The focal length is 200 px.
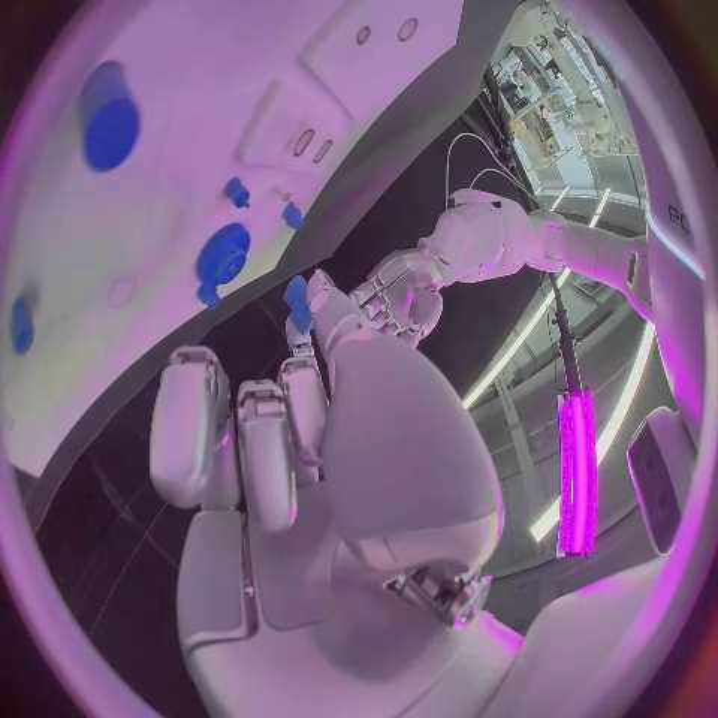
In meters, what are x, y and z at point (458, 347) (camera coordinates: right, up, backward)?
(0.625, 0.053, -1.087)

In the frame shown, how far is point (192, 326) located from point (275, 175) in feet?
0.62

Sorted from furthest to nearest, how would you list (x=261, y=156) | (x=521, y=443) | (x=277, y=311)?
(x=521, y=443), (x=277, y=311), (x=261, y=156)

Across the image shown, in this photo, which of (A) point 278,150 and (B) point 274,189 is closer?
(A) point 278,150

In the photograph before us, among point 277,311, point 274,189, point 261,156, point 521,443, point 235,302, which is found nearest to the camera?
point 261,156

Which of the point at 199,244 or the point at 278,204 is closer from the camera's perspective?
the point at 199,244

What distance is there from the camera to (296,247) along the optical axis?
0.38 metres

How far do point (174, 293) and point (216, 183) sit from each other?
0.10 m

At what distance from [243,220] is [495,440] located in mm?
3313

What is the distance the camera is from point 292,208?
21.7 centimetres

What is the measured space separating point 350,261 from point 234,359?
1.983 feet

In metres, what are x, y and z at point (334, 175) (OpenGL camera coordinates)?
(-0.025, 0.212, -0.246)

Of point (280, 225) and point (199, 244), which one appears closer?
point (199, 244)

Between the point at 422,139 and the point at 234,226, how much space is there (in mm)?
486

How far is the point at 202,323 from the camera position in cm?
24.6

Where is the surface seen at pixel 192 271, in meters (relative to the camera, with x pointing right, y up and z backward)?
(-0.151, 0.066, -0.149)

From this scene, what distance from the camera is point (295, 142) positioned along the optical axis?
0.416ft

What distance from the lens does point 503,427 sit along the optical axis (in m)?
2.38

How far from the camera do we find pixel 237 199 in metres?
0.12

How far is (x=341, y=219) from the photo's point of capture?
1.552 feet

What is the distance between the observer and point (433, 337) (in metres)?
1.05

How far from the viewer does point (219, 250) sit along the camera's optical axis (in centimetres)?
14.9

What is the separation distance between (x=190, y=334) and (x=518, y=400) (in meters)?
3.50
